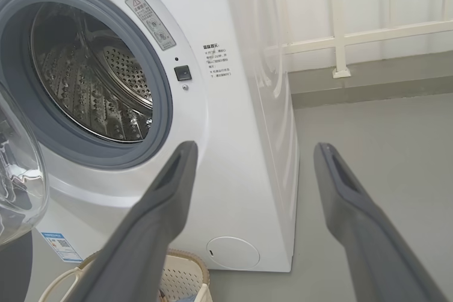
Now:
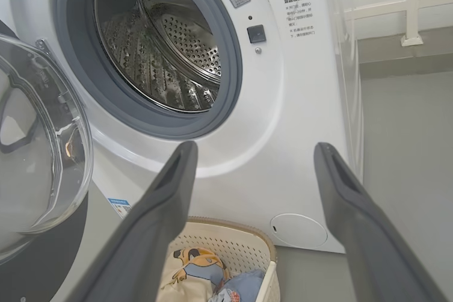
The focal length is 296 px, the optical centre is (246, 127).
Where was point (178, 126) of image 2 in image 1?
[115, 156]
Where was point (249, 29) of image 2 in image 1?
[176, 69]
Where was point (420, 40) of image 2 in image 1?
[348, 73]
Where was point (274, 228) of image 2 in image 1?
[210, 252]
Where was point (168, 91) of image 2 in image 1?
[108, 120]
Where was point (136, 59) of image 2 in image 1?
[76, 89]
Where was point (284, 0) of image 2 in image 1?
[203, 47]
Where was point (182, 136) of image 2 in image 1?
[120, 166]
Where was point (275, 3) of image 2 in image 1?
[196, 49]
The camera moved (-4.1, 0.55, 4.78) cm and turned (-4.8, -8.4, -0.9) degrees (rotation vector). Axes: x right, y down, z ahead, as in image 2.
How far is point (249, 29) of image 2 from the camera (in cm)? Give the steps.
In image 1: (176, 69)
Lens distortion: small
With the camera's turn undone = (176, 69) rotated by (4.8, 8.4, 0.9) degrees = (221, 44)
Shift in x = 221 − 249 = -28 px
Pixels from centre = 221 − 246 = -25 px
Depth = (focal length × move right − pixels from centre × move ahead) / shift = (296 × (-4.1) − (-25) × 4.78) / (-28) = (-1213.6 − (-119.5)) / (-28) = -1094.1 / (-28) = 39.1 cm
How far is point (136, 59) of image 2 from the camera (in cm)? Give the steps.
In image 1: (76, 89)
Lens distortion: small
With the camera's turn undone = (76, 89) rotated by (4.8, 8.4, 0.9) degrees = (128, 65)
Shift in x = 128 − 136 = -8 px, too small to triangulate
Depth ≈ 75.8 cm
